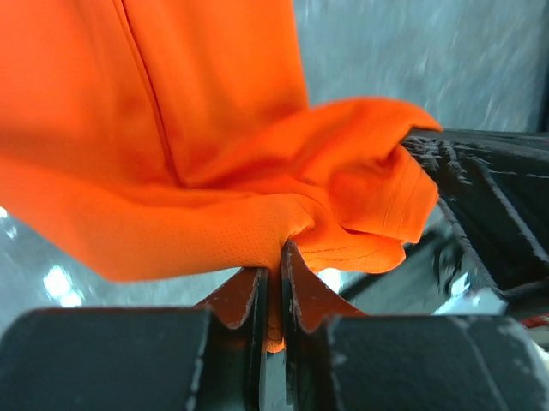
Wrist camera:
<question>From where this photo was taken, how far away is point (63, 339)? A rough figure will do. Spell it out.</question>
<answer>three centimetres</answer>
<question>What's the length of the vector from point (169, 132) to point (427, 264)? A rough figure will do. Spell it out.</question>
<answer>thirty-four centimetres</answer>
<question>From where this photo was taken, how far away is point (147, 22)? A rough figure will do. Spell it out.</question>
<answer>eighteen centimetres</answer>
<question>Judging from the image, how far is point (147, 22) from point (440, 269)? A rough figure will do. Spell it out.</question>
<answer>forty-one centimetres</answer>
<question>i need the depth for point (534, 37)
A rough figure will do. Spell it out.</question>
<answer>forty-one centimetres</answer>
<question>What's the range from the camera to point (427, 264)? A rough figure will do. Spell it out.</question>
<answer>forty-one centimetres</answer>
